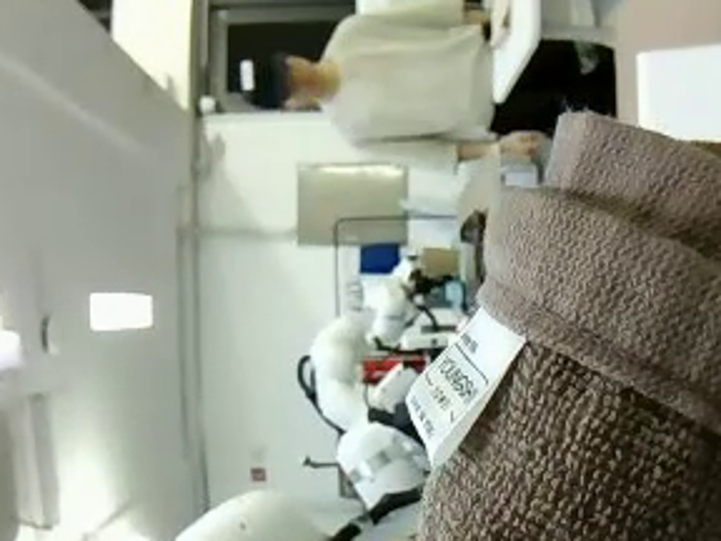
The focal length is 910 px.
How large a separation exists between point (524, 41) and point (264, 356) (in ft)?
14.124

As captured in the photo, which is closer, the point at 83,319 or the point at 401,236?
the point at 83,319

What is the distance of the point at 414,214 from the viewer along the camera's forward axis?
5.883 meters

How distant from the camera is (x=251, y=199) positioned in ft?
19.617

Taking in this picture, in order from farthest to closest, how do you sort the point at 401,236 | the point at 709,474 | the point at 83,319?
the point at 401,236
the point at 83,319
the point at 709,474

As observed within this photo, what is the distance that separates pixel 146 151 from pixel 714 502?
528.6 cm

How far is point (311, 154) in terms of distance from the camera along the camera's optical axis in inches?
234.42

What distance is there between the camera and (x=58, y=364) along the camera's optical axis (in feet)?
12.215

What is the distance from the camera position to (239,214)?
19.618 ft

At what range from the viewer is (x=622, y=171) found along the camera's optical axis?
11.6 cm

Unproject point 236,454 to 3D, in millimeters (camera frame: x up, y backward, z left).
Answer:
(-1189, -5876, 824)

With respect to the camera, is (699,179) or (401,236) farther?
(401,236)

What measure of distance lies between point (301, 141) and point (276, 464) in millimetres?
2109

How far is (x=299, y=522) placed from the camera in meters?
1.121

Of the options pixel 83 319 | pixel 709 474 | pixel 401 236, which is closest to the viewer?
pixel 709 474

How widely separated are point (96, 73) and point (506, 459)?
452.6 cm

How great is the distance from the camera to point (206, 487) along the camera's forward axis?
19.214 feet

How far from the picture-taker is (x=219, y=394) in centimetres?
592.0

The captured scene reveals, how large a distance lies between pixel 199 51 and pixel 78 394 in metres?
2.835

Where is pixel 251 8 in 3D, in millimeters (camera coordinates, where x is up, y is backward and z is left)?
(1758, -5964, 746)

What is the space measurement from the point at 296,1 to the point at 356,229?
158.8cm

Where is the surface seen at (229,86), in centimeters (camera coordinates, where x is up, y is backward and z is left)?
(122.7, -597.7, 88.0)
